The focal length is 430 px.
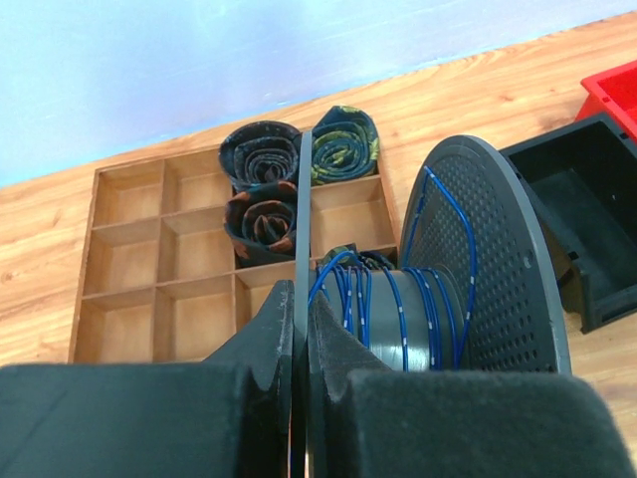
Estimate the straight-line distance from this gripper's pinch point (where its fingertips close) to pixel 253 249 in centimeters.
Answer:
26.9

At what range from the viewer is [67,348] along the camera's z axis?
47.1cm

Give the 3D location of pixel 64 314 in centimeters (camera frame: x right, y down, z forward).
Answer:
(-29.9, 8.8, 49.1)

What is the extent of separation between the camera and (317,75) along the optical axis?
1.876 ft

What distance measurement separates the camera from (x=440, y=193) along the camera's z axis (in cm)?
19.0

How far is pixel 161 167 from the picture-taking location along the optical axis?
53.3 centimetres

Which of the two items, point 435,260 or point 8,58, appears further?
point 8,58

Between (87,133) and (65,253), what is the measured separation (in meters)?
0.162

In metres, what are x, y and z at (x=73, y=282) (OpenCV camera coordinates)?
(-0.299, 0.053, 0.510)

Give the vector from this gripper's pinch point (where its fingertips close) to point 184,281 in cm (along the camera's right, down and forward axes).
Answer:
(-13.4, 2.4, 29.4)

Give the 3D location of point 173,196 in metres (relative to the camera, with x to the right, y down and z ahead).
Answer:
(-0.181, -0.053, 0.529)

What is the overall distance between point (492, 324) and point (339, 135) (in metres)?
0.399

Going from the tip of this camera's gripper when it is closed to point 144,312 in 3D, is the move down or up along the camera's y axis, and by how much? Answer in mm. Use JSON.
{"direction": "down", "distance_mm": 62}

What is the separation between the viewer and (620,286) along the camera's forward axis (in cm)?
42.5

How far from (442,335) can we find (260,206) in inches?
12.77

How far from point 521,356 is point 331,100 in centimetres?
52.5

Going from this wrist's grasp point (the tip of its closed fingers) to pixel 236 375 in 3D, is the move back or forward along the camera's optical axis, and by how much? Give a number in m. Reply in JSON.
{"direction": "back", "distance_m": 0.113}

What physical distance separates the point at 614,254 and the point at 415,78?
32.5cm

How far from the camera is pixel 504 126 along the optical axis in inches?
21.06

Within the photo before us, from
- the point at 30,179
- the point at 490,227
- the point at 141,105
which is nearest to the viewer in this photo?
the point at 490,227

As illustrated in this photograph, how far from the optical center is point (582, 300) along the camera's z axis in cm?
37.3

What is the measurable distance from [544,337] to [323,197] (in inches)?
15.27

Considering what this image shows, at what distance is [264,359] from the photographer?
0.271 ft

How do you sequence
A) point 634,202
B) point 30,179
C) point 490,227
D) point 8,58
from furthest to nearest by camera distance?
point 30,179
point 8,58
point 634,202
point 490,227

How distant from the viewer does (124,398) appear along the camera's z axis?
0.032 m

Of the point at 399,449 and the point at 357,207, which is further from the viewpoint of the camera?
the point at 357,207

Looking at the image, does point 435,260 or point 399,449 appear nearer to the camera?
point 399,449
